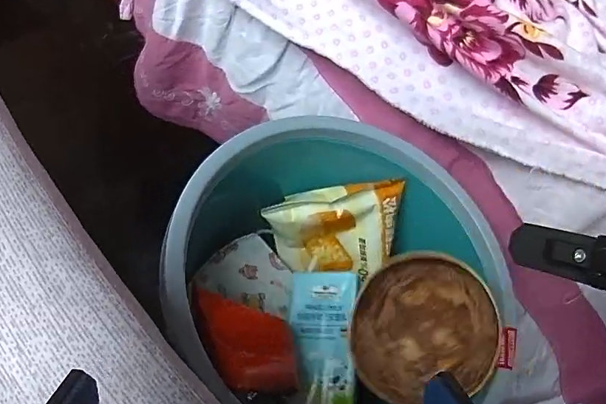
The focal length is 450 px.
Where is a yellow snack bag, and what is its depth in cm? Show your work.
Pixel: (325, 229)
Edges: (275, 242), (394, 229)
Span in pixels = √((394 − 275)² + (242 − 229)²) = 120 px
Physical span ≈ 9.3 cm
Distance = focal length × physical span ÷ span in pixels = 450 × 9.3 ÷ 120 = 34.9 cm
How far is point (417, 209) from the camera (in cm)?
33.7
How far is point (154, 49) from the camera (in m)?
0.514
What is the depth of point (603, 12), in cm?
28.2
